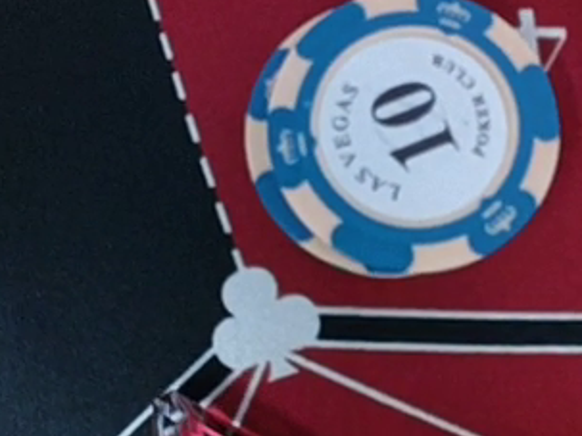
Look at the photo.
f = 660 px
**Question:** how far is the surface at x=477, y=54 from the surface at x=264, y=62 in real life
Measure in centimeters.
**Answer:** 3.5

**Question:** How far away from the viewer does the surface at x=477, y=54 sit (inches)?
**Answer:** 3.4

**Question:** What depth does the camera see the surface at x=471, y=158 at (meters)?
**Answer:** 0.086

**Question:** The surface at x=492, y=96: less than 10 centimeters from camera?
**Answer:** yes

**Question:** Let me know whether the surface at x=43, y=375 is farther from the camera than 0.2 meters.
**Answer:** no

